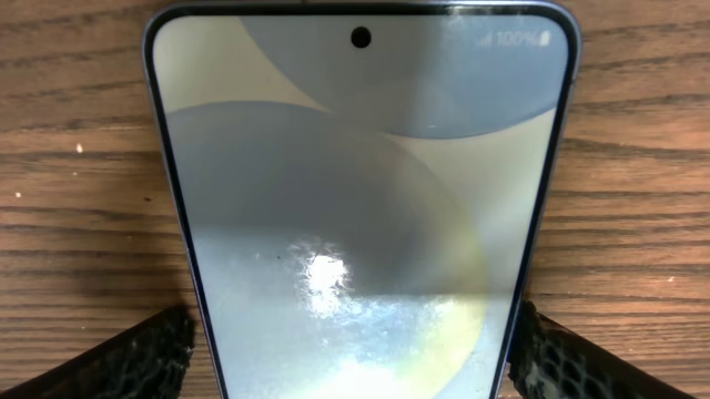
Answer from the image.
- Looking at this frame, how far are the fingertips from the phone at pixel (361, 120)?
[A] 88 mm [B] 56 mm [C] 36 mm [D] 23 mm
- [B]
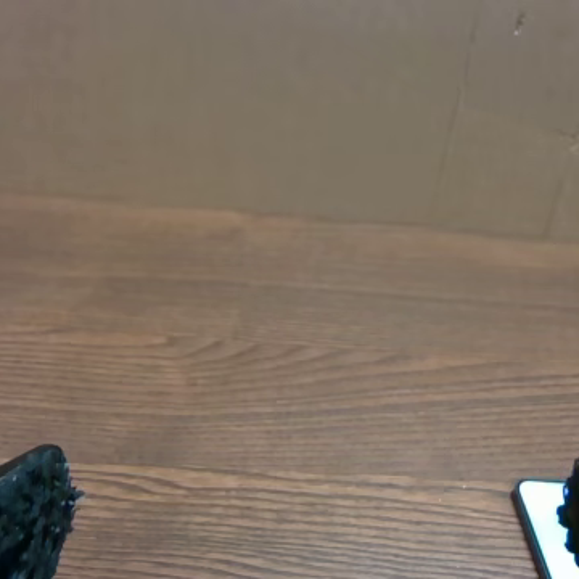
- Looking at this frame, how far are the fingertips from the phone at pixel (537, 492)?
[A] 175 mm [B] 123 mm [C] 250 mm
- [C]
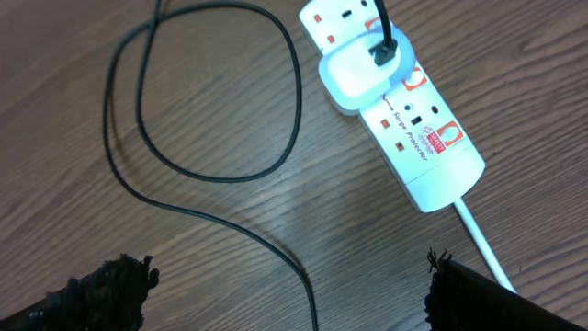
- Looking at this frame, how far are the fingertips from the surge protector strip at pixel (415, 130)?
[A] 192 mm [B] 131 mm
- [A]
